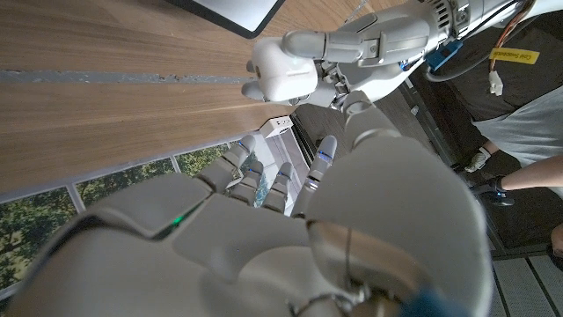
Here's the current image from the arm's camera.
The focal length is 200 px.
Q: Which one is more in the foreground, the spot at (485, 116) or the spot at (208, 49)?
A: The spot at (208, 49)
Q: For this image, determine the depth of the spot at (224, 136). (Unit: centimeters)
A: 64.4 centimetres
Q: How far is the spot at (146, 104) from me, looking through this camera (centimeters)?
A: 33.0 centimetres
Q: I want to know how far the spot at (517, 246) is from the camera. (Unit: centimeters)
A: 167.3 centimetres
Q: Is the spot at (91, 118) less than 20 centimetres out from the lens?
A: Nope
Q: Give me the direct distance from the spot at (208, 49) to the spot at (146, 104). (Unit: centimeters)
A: 13.8 centimetres
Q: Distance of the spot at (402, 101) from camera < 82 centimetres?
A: Nope
